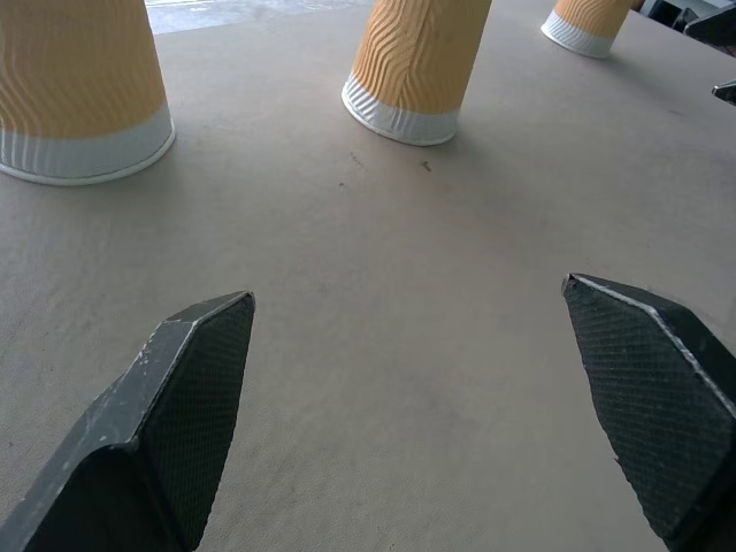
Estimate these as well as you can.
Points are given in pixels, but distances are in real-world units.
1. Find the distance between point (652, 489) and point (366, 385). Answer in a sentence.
Between point (652, 489) and point (366, 385), the distance is 91 mm.
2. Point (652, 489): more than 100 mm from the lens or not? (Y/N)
N.
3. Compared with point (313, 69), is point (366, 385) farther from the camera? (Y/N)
N.
